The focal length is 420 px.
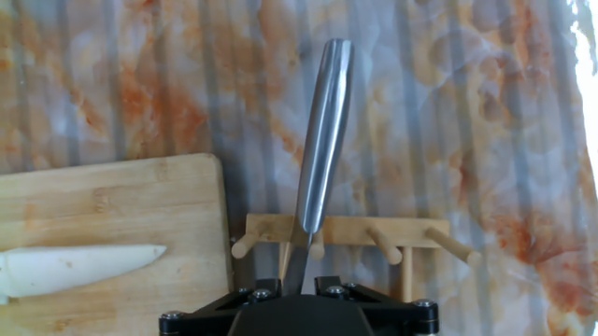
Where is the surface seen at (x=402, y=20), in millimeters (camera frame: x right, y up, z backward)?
(80, 125, -342)

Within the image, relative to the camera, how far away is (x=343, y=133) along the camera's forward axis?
0.250 metres

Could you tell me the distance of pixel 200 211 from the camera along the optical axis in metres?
0.329

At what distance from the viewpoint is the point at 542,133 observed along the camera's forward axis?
336 millimetres

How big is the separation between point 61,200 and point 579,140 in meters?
0.412

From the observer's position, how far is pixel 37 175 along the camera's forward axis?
1.104 feet

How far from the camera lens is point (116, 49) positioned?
352mm

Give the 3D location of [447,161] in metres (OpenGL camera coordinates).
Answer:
(0.116, 0.011, -0.339)

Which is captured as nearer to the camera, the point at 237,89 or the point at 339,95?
the point at 339,95

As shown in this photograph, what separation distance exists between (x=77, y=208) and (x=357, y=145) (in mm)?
228

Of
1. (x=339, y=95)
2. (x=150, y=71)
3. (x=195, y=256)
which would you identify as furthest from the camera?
(x=150, y=71)

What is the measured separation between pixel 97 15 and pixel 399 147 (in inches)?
10.76

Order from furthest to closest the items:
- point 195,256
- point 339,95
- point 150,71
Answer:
point 150,71 > point 195,256 > point 339,95

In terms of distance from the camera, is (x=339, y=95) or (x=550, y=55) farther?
(x=550, y=55)

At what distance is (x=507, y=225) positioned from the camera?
33.6cm

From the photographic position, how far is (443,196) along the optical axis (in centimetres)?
33.9

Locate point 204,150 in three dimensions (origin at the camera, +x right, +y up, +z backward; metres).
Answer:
(-0.081, 0.020, -0.348)

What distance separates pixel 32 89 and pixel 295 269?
0.281m

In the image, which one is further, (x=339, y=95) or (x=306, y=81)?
(x=306, y=81)

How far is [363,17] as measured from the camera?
34.3 cm

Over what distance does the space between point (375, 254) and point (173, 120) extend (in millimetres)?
198

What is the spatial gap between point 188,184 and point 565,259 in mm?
303

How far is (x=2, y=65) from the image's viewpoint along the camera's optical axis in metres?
0.356
